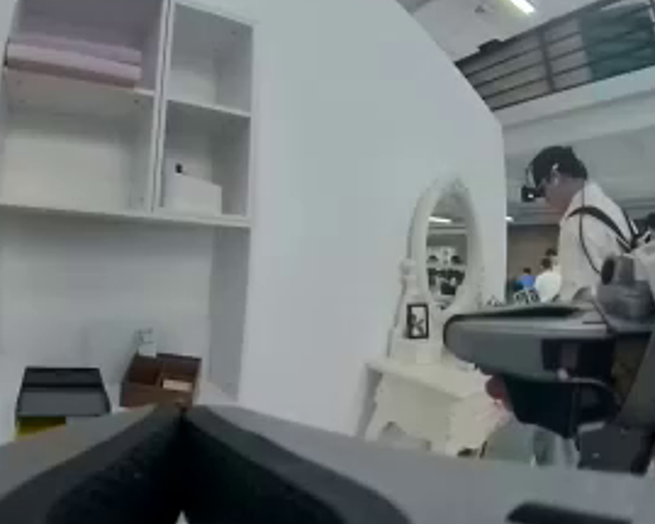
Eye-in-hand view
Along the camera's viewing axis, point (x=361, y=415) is 1.68 metres out.
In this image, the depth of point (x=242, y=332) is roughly 1.03 metres.
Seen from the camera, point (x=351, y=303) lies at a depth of 1.59 metres.
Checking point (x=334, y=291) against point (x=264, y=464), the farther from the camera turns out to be point (x=334, y=291).
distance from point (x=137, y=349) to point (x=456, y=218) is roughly 1.80 metres
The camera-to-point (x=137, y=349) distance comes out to 0.96 metres.
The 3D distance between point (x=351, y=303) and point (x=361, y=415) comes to 0.53 metres.
